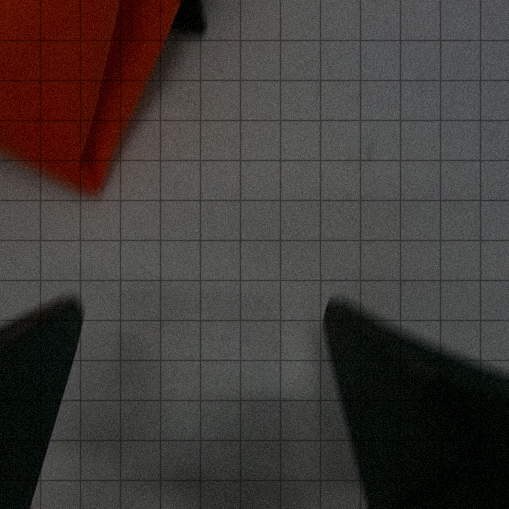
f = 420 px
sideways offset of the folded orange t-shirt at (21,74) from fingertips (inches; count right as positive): -3.0
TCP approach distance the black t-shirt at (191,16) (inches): 6.7
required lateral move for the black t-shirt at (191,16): left
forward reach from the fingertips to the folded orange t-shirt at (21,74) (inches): 3.4
